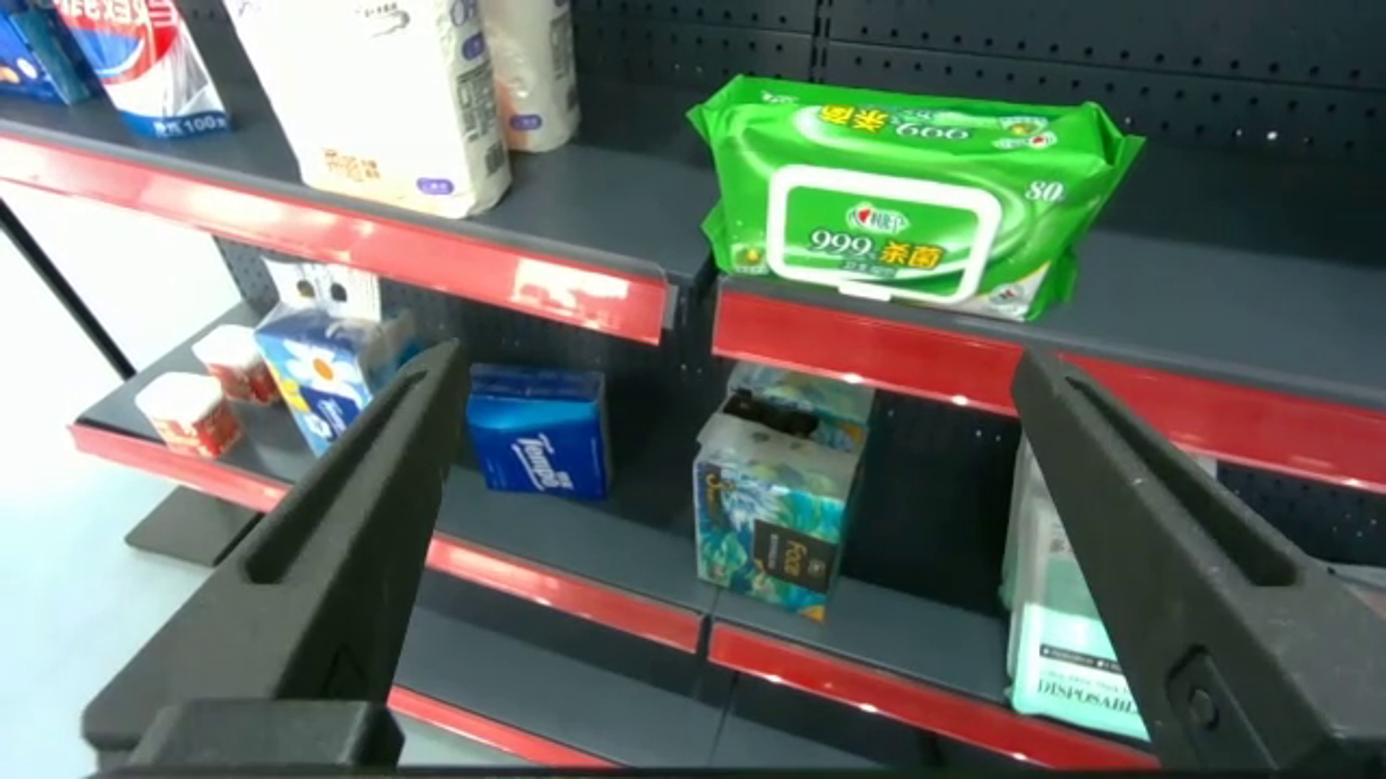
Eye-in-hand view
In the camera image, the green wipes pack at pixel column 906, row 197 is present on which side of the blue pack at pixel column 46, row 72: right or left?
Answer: Right
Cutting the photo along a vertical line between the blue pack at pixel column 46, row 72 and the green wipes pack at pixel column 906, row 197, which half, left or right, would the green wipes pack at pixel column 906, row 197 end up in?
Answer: Right
